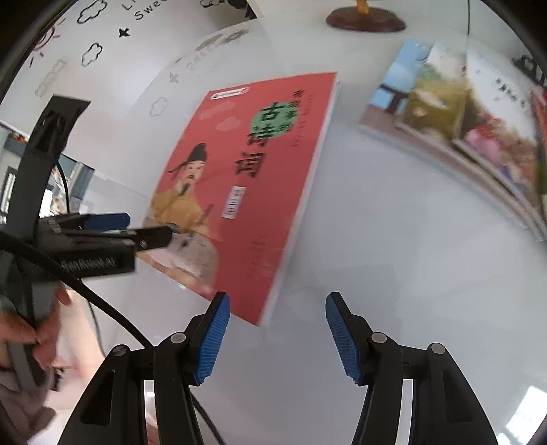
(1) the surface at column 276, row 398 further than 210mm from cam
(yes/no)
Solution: no
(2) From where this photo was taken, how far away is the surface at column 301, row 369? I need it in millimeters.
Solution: 121mm
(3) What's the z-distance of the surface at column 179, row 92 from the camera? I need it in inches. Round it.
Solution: 11in
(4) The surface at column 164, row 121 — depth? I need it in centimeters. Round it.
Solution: 26cm
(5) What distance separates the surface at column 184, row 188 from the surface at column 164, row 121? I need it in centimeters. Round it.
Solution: 18cm
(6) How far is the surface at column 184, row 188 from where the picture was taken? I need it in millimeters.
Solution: 188mm
